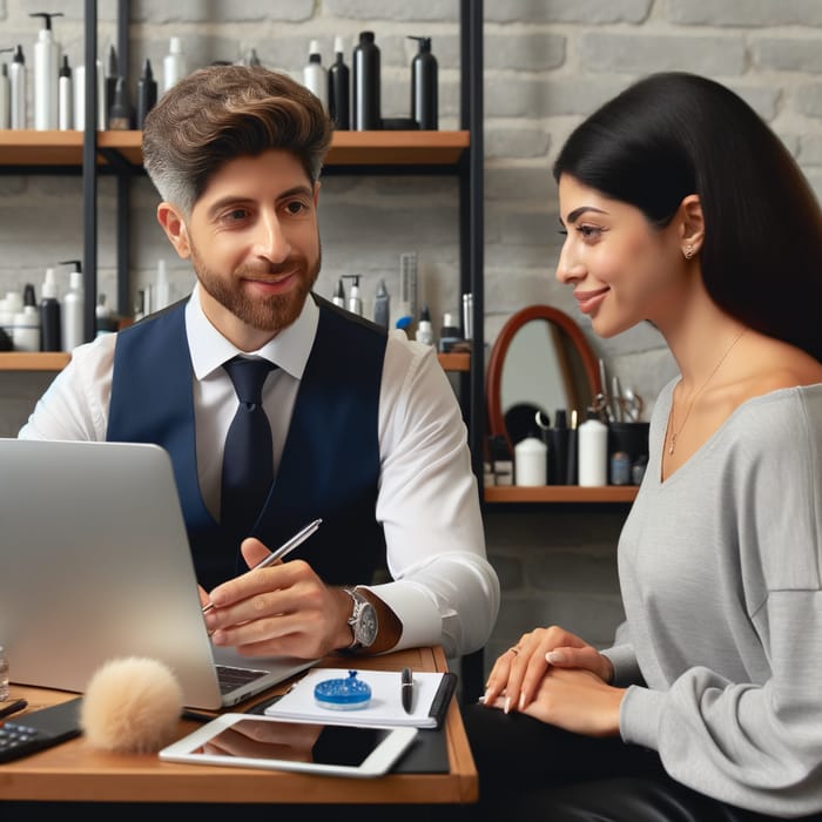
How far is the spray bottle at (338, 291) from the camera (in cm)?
239.5
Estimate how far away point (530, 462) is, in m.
2.338
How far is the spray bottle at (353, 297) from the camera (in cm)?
235.9
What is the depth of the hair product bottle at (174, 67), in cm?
237.1
